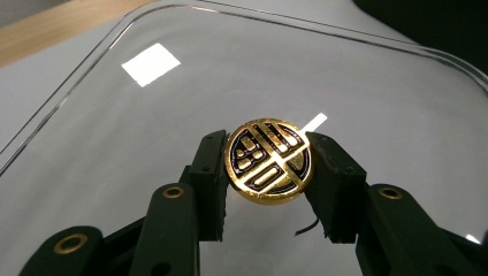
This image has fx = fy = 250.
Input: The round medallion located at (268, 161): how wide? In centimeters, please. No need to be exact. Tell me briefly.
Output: Somewhere near 3 cm.
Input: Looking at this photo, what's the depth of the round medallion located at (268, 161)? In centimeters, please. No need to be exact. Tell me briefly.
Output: 9 cm, roughly.
